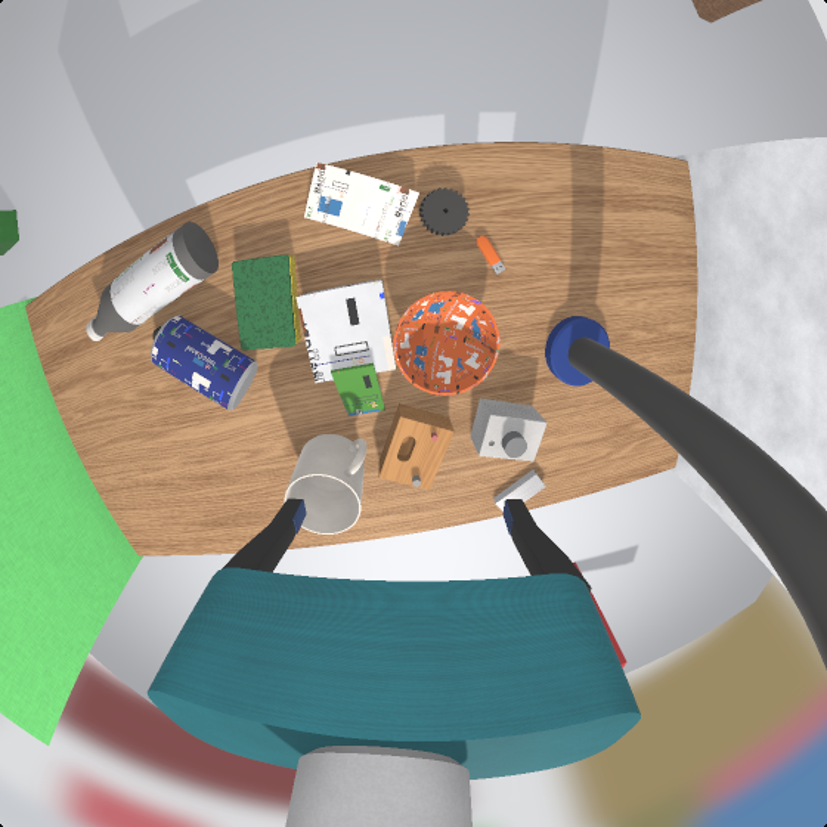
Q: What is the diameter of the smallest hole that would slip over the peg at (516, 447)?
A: 3 cm
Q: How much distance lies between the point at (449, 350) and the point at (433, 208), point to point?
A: 16 cm
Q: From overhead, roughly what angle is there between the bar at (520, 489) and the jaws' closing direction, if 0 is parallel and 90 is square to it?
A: 39 degrees
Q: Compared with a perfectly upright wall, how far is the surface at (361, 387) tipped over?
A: 59 degrees
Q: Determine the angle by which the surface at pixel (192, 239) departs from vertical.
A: 0 degrees
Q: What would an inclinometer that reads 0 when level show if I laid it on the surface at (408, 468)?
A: 3 degrees
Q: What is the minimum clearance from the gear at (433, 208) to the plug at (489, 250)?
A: 2 cm
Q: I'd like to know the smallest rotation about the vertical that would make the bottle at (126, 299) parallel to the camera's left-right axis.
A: 21 degrees
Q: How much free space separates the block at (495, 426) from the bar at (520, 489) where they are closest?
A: 5 cm
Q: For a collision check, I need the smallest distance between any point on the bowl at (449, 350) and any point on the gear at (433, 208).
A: 6 cm
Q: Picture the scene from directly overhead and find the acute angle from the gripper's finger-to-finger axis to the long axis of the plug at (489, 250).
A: 57 degrees
